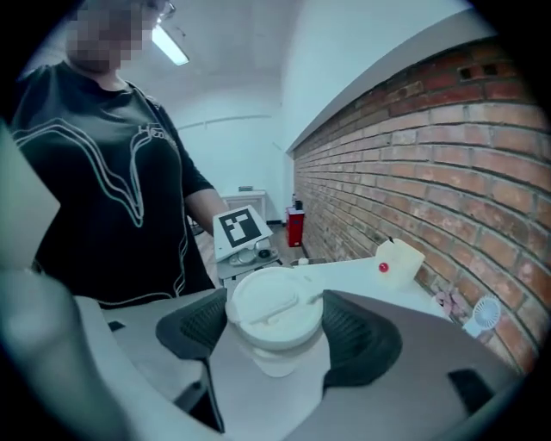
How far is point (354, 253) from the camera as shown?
25.69 inches

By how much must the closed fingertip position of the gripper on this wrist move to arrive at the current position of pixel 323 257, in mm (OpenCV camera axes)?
(430, 235, 981)

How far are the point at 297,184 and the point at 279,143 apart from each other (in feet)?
2.691

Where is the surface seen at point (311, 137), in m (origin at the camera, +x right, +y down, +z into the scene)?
(0.370, -0.897, 1.165)

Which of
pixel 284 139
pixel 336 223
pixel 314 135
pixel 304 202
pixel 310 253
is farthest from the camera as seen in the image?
pixel 284 139

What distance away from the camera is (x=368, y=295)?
0.911ft

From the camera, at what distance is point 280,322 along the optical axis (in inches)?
2.92

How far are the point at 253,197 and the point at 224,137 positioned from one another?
3.913 ft

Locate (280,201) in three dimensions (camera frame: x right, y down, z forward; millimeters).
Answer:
(90, -427, 2349)

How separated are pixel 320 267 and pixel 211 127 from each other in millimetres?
2634

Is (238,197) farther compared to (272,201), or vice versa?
(272,201)

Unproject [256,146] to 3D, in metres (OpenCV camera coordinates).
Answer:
(-0.327, -1.324, 2.008)

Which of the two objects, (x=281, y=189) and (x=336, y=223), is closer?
(x=336, y=223)

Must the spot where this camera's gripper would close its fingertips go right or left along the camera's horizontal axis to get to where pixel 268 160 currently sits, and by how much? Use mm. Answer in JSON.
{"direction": "left", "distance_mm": 116}

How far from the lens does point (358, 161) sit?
0.567m

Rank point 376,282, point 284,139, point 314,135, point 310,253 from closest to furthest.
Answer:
point 376,282
point 314,135
point 310,253
point 284,139

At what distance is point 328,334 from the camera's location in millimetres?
67

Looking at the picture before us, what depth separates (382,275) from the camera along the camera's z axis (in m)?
0.302

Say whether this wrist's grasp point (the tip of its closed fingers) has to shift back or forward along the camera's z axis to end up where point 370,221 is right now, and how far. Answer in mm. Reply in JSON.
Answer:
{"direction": "forward", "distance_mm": 419}

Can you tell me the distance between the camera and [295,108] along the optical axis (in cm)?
105.1

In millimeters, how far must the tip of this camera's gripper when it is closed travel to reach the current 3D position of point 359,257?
687

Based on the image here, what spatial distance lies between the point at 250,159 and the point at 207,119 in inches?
43.78

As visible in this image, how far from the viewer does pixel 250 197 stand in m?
2.090

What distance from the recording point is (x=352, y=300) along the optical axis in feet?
0.201

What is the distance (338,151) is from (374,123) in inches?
13.55

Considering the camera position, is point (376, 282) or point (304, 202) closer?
point (376, 282)

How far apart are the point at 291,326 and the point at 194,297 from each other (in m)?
0.064
